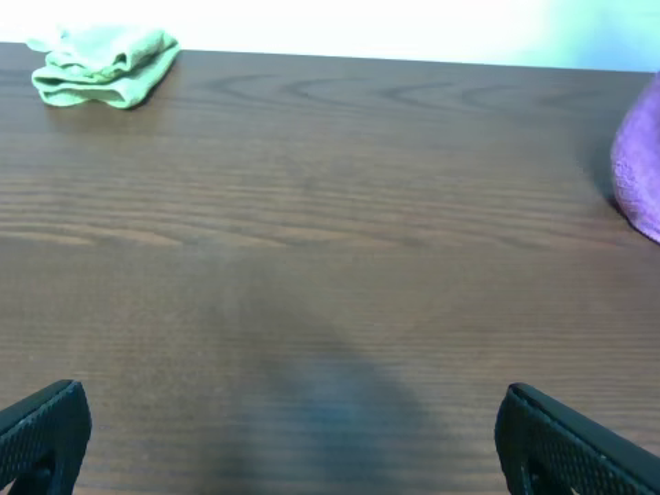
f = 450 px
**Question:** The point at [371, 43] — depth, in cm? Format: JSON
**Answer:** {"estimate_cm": 59.4}

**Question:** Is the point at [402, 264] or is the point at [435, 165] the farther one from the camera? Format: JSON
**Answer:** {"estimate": "point at [435, 165]"}

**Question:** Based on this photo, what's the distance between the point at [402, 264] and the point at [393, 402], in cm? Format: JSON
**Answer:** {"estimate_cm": 10.6}

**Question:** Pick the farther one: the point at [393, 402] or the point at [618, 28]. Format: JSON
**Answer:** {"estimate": "point at [618, 28]"}

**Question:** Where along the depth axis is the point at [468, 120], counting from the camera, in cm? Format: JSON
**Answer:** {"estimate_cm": 49.4}

